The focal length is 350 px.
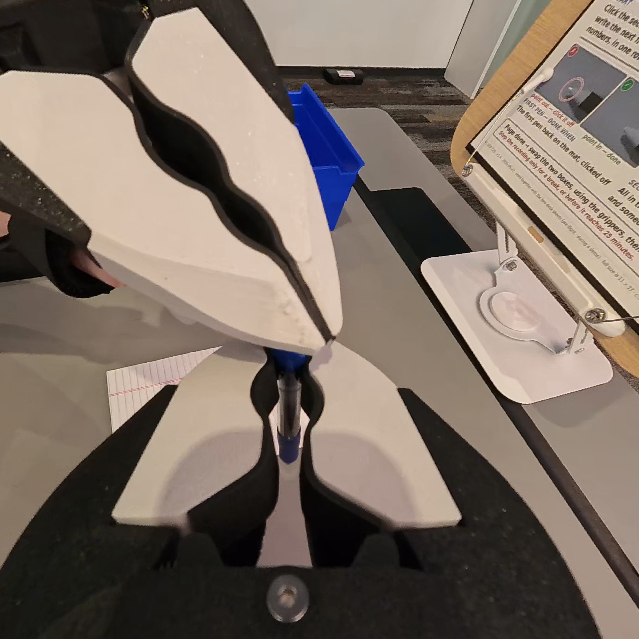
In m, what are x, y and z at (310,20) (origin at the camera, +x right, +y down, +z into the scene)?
(-0.091, -1.954, 2.553)

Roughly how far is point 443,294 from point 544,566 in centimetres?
43.7

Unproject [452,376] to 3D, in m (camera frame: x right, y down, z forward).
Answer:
(0.145, 0.067, 0.398)

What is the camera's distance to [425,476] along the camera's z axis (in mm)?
70

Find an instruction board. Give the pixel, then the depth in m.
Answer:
[616, 156], 0.304 m

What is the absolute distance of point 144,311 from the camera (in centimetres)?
37.3

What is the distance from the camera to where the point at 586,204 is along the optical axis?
12.33 inches

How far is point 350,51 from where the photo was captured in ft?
9.194

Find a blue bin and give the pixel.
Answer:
(324, 166)

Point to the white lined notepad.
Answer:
(154, 381)

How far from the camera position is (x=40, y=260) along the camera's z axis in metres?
0.090

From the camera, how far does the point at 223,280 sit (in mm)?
77

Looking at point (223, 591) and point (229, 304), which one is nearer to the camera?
point (223, 591)

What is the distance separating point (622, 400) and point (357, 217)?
0.400 m

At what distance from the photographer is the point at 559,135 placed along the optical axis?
33.9cm

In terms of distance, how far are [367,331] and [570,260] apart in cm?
19.2

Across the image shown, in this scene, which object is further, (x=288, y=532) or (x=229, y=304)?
(x=288, y=532)

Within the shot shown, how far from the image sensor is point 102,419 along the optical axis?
291 mm

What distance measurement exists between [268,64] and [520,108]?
359mm

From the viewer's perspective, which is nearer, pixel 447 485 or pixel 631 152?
pixel 447 485
